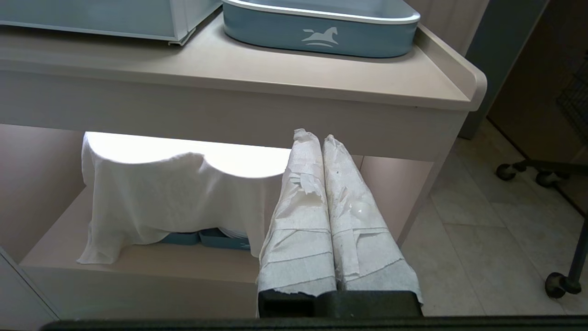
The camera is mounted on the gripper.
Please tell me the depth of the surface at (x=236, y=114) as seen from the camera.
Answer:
40.6 cm from the camera.
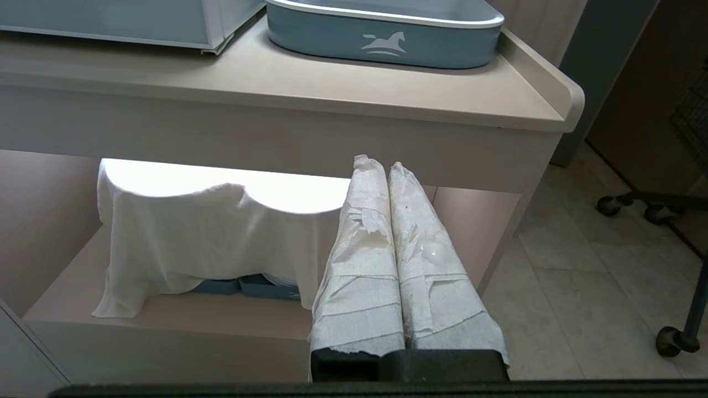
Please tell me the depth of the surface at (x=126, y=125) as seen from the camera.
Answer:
40.2 cm from the camera.
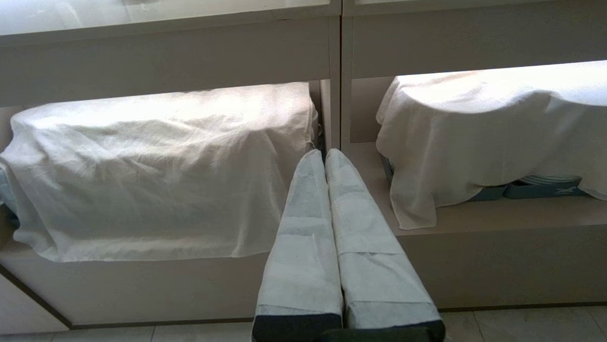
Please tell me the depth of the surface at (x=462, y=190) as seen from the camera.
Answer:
80.1 cm from the camera.
